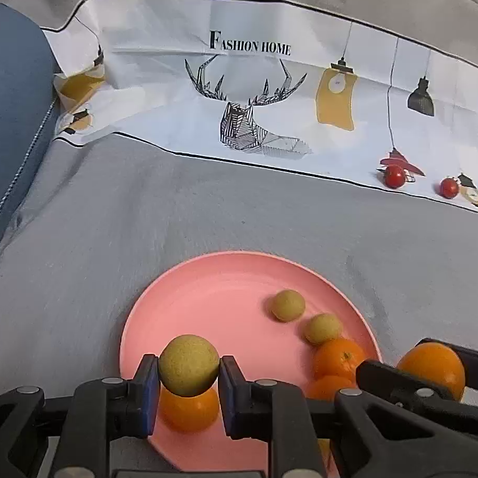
> If the left and right halves of the photo were swapped, would the small orange seen at x=431, y=360 end up in the right half? Return JSON.
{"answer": "no"}
> Passing an item from the spot of the yellow-green fruit seen at x=188, y=363 to the spot of the small orange seen at x=431, y=360, which image direction does it move: right or left? Return JSON.
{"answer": "right"}
